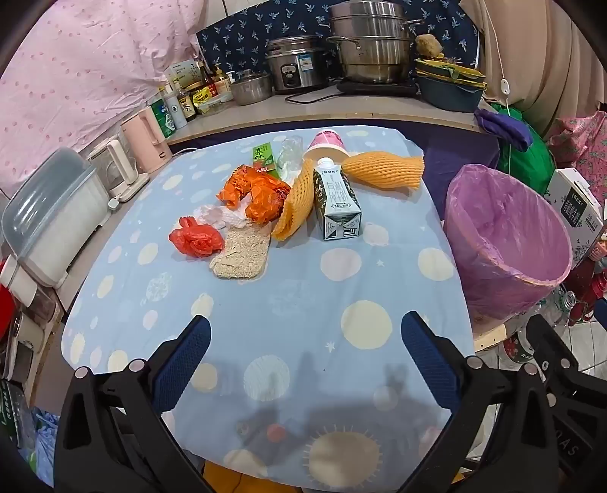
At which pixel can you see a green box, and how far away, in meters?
[264,156], 0.420 meters

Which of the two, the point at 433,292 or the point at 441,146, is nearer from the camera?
the point at 433,292

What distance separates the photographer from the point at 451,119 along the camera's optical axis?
0.47 meters

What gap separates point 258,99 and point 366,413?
1.05m

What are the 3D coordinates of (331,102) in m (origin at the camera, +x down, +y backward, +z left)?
(-0.455, -0.640, -0.086)

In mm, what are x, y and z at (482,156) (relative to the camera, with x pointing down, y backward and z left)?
(-295, -559, -586)

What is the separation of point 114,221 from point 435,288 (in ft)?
2.63

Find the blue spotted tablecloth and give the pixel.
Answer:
(288, 288)

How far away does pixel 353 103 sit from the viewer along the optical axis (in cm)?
60.5

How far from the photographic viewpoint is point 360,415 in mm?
161

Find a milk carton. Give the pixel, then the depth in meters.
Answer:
[336, 201], 0.280 meters

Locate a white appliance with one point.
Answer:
[49, 228]

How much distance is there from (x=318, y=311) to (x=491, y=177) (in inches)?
15.00

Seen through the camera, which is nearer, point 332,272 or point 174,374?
point 174,374

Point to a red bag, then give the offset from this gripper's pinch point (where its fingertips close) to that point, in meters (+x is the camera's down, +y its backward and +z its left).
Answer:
[195, 237], offset (-0.046, -0.166, 0.148)

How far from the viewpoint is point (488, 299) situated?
23.7cm

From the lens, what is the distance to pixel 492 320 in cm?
26.4

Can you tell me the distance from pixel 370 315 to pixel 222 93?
1152mm

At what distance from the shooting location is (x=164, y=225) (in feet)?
1.29

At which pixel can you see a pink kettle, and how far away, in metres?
[146, 138], 0.639 metres

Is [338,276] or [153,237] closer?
[338,276]

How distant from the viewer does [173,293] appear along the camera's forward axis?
0.926 feet

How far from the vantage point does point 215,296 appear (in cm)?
27.0
